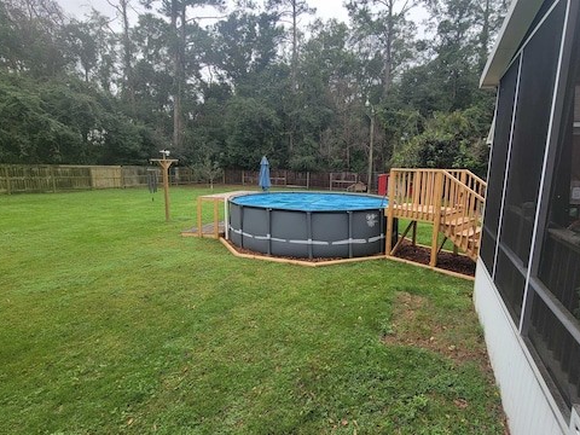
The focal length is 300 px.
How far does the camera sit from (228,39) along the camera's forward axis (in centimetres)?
3014

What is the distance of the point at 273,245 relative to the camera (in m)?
6.42

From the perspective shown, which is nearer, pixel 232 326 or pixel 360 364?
pixel 360 364

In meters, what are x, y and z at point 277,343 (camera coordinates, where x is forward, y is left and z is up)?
(3.28, 0.11, -1.35)

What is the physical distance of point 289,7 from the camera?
2879cm

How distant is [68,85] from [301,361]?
28.5 meters

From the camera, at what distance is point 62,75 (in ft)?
81.9

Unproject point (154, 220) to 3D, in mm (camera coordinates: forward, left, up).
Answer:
(10395, 4330, -102)

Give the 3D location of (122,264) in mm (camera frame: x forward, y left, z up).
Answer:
(6090, 3099, -878)

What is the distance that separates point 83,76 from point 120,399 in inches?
1348

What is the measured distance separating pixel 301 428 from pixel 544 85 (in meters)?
2.93

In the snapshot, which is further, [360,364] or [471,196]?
[471,196]

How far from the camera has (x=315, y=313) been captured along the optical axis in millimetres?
3867

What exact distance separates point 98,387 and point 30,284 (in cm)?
335

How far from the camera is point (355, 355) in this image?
2969 millimetres

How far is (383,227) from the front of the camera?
21.0ft

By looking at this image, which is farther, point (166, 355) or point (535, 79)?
point (166, 355)

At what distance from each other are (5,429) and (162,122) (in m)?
31.4

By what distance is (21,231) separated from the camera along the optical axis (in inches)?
344

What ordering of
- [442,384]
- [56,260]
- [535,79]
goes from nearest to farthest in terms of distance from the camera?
[535,79]
[442,384]
[56,260]

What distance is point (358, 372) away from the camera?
8.98 feet

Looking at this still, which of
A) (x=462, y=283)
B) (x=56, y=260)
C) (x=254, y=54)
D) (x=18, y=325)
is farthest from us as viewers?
(x=254, y=54)

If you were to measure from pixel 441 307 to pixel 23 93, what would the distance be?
25.3 metres
